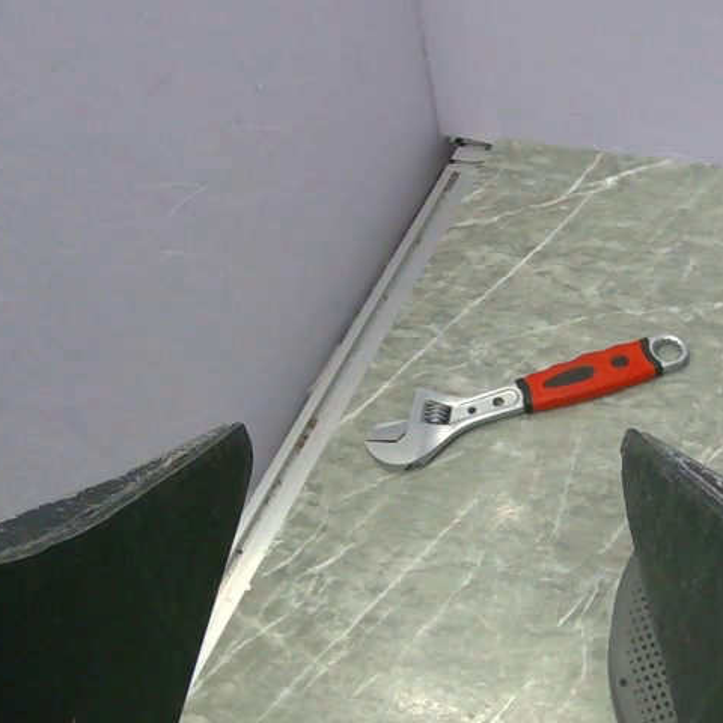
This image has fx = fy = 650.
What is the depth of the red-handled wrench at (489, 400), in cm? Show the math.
Actual size ≈ 24.3 cm
Edges: (367, 447), (662, 335)
Apparent size = sqrt((662 - 367)^2 + (447 - 335)^2) = 316 px
Depth = focal length * actual size / apparent size = 650 * 24.3 / 316 = 50.0 cm
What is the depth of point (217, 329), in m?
0.463
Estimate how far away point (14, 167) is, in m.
0.310
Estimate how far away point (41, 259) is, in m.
0.333
